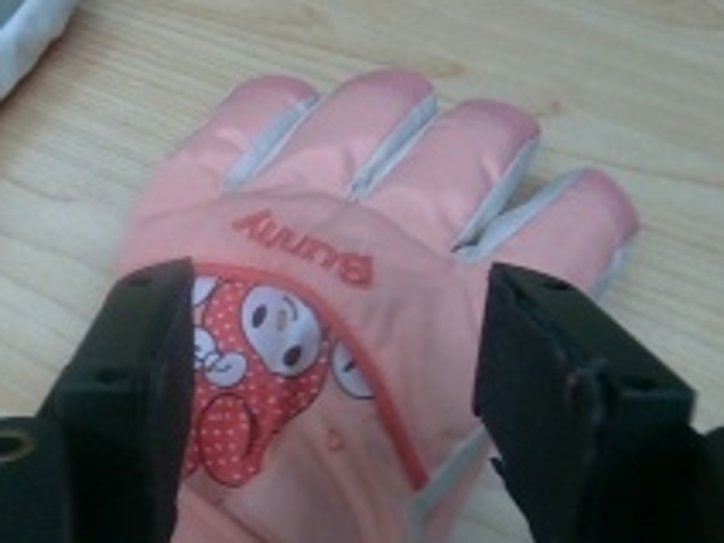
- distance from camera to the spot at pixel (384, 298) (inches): 6.0
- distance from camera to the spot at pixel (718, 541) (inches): 2.5
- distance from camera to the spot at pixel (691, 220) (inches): 9.2
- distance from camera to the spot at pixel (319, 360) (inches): 5.8
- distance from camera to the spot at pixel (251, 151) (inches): 7.0
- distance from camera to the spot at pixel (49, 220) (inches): 7.8
